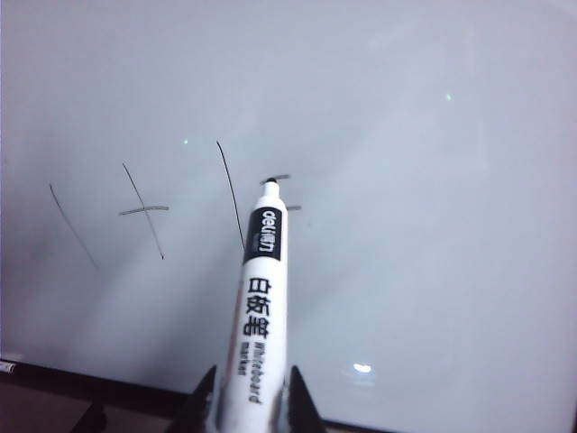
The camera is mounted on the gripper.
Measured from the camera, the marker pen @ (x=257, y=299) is 12 cm away.
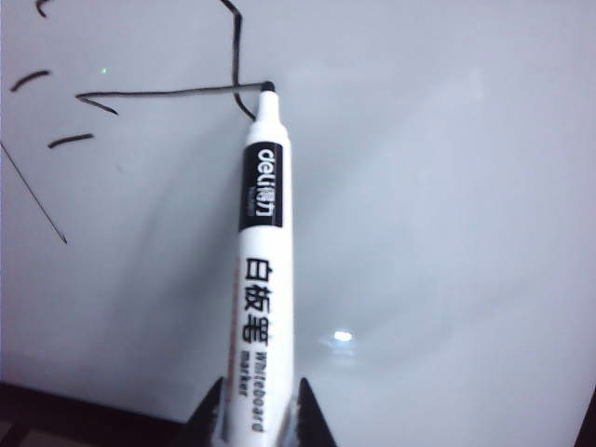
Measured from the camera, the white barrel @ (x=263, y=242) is 10 cm away.
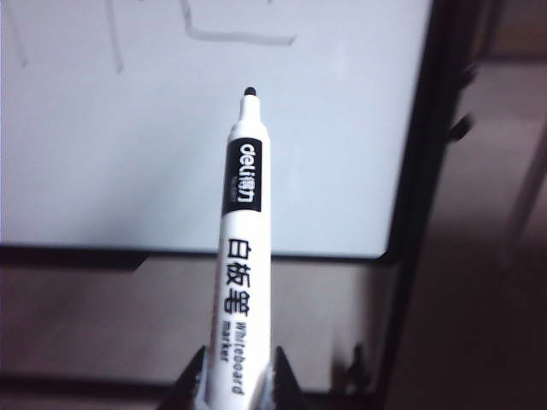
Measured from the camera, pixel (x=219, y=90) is 37 cm away.
